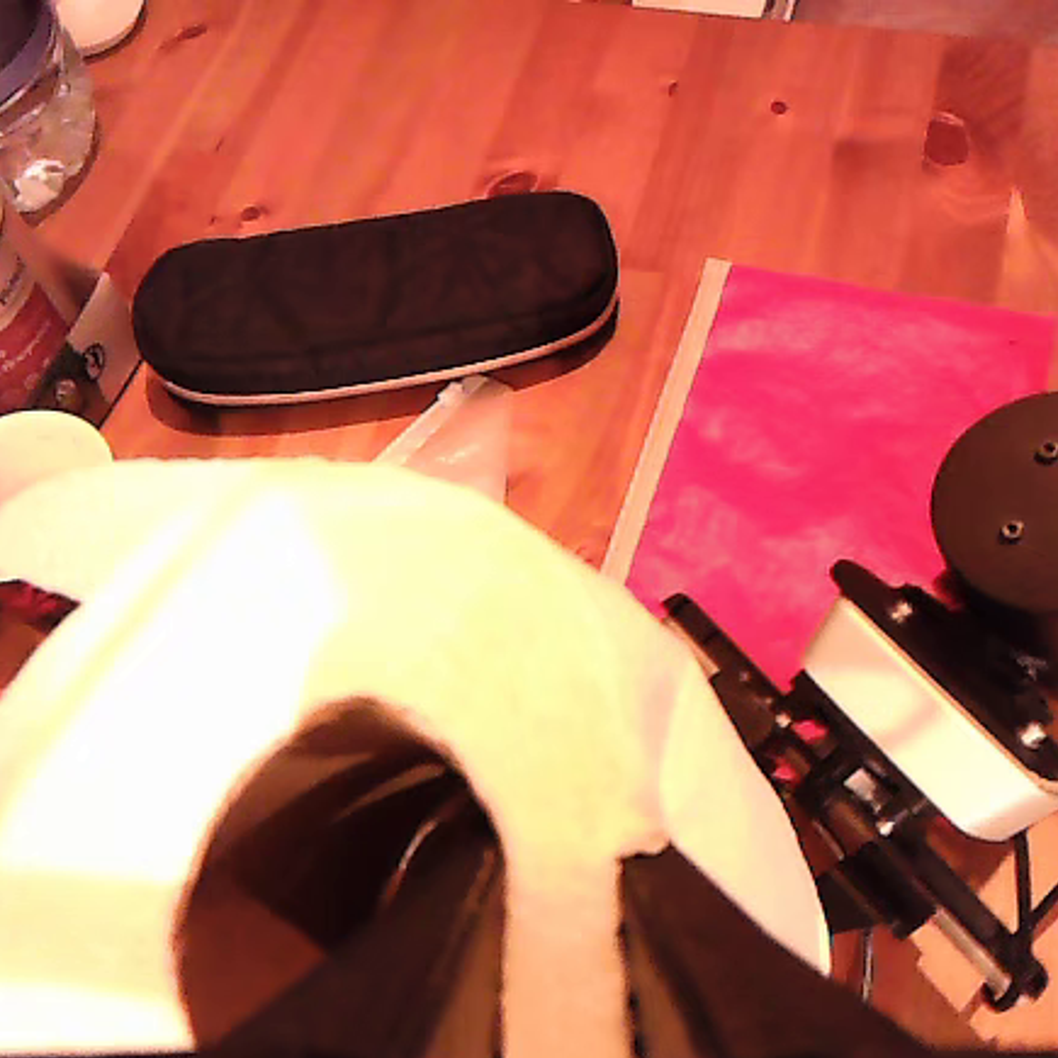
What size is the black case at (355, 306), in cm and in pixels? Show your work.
Actual size ≈ 23.1 cm
Endpoints: (138, 338), (617, 268)
Size in the image = √((617 − 138)² + (338 − 268)²) = 484 px
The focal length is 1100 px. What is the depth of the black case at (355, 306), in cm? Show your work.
Distance from the camera = focal length × actual size ÷ size in the image = 1100 × 23.1 ÷ 484 = 52.5 cm
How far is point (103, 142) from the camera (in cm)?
65.8
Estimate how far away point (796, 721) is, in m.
0.361
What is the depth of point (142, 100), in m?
0.673
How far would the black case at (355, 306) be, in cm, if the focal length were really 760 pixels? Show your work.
Distance from the camera = focal length × actual size ÷ size in the image = 760 × 23.1 ÷ 484 = 36.3 cm
